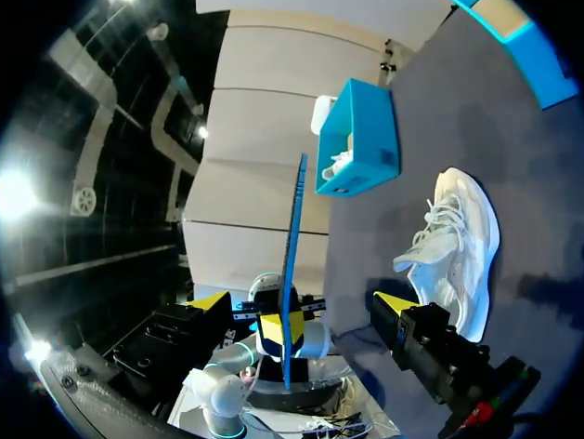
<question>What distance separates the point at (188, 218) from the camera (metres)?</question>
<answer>1.63</answer>
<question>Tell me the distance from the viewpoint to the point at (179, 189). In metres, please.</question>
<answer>4.78</answer>
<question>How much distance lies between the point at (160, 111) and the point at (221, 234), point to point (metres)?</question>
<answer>3.83</answer>
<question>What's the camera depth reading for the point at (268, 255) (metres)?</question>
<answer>1.82</answer>
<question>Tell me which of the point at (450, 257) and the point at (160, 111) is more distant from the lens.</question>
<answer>point at (160, 111)</answer>
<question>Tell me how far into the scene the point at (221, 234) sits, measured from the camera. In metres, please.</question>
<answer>1.71</answer>
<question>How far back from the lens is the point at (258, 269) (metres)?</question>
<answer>1.89</answer>
